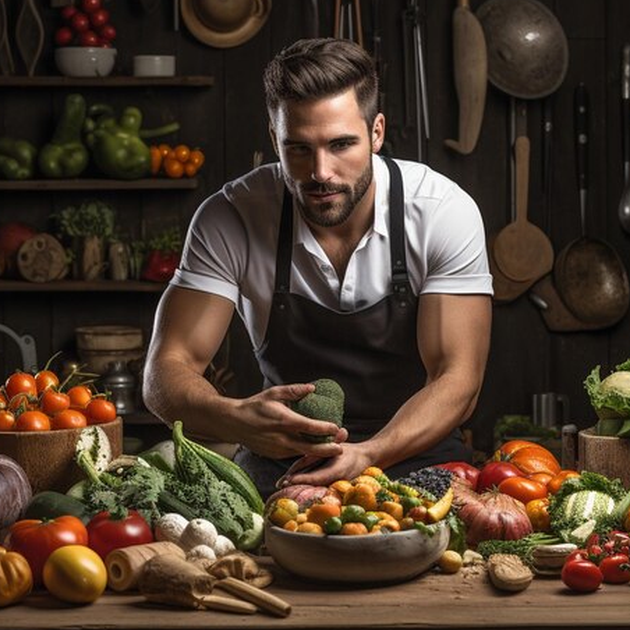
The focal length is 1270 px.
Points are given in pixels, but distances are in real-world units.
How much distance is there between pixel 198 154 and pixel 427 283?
2285 millimetres

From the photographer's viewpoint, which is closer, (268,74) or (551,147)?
(268,74)

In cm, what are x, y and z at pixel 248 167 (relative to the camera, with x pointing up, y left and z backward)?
(59, 27, -515)

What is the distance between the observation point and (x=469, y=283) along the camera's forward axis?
2837mm

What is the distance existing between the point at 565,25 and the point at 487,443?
5.67ft

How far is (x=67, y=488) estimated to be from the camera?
230 centimetres

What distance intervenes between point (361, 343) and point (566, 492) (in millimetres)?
852

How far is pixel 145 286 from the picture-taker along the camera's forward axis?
492 centimetres

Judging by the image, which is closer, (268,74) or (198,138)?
(268,74)

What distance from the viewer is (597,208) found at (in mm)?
5176

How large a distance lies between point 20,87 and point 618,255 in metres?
2.49

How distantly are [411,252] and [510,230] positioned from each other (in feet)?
7.52

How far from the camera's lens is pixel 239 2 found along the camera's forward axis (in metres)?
5.01

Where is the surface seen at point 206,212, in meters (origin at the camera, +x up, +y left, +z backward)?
(0.24, 0.25, -2.94)

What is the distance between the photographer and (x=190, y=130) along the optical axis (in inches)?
203

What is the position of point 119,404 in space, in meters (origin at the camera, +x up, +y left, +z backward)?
(-0.34, 0.74, -4.84)

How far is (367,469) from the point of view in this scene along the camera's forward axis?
211 cm

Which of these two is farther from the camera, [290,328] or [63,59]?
[63,59]

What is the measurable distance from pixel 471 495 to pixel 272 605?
1.80ft

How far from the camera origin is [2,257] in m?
5.00

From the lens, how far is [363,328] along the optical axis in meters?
2.92
